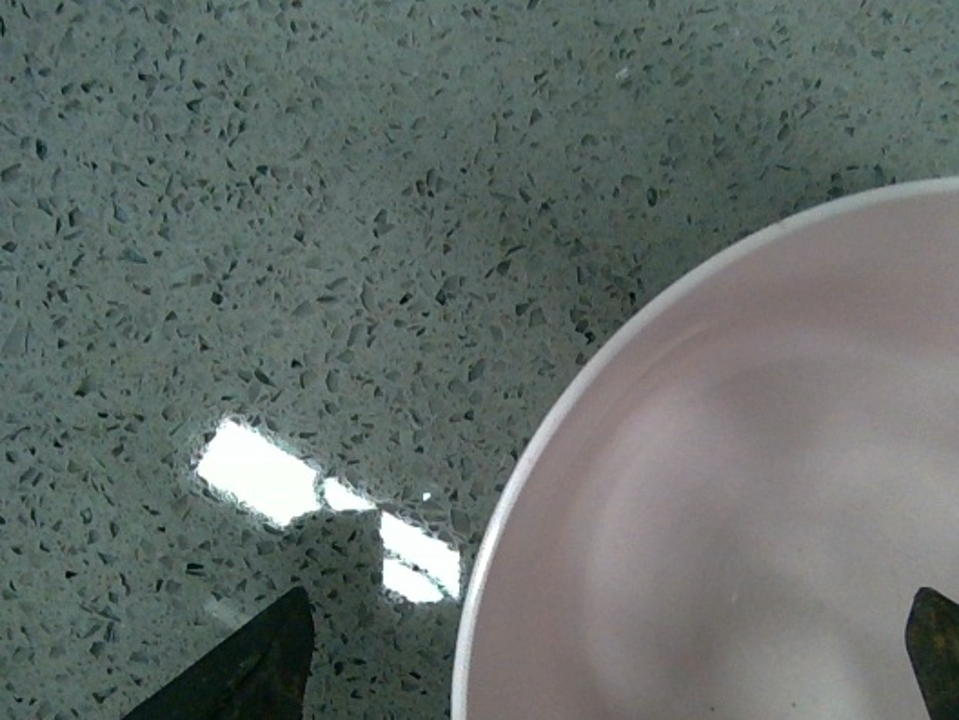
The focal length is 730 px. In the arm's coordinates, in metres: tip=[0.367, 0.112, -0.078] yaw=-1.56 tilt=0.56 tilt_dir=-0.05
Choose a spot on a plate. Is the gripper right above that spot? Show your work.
Plate: at (860, 413)
Spot straight below the gripper: (578, 584)
Offset right in the image: about 0.050 m
Offset up in the image: about 0.030 m
Image right, in the arm's axes = (cos(yaw), sin(yaw)) = (cos(-1.56), sin(-1.56)) = (0.011, -1.000)
Image up, in the arm's axes = (-sin(yaw), cos(yaw)) = (1.000, 0.011)
Move = offset right * image right + offset up * image up = 0.050 * (0.011, -1.000) + 0.030 * (1.000, 0.011) = (0.031, -0.050) m
Target = tip + move = (0.367, 0.112) + (0.031, -0.050) = (0.398, 0.062) m
Distance to move = sqrt(0.031^2 + (-0.050)^2) = 0.059 m
Lined up (within 0.02 m)? 0.059 >= 0.02, so no
